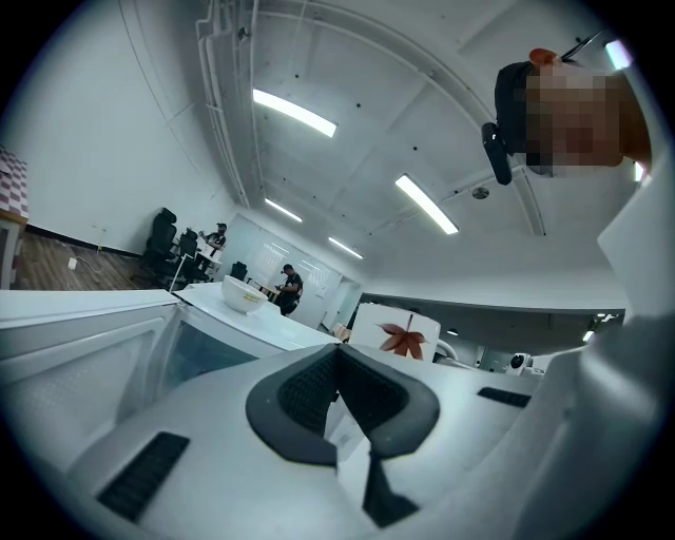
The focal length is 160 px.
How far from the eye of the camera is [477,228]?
251.3 centimetres

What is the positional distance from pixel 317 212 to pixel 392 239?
8.648 feet

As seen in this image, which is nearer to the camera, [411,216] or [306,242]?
[411,216]

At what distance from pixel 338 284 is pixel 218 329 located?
17.319ft

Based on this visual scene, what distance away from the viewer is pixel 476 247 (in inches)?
100.15

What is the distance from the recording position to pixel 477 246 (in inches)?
99.52

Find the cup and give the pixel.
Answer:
(394, 334)

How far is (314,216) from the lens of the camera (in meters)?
5.50

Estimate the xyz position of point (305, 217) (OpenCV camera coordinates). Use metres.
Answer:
(-1.146, -1.813, 5.545)

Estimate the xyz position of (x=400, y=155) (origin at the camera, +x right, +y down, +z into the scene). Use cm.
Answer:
(104.1, -186.2, 222.0)

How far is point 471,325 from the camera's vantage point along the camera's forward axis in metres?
3.85

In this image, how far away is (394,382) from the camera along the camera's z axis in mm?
61

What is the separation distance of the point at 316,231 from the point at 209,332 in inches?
222.13

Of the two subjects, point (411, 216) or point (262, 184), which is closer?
point (411, 216)

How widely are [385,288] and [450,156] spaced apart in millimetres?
3561

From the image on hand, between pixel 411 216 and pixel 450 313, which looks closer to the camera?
pixel 411 216

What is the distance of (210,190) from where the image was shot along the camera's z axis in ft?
10.54

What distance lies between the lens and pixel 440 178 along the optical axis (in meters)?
2.19
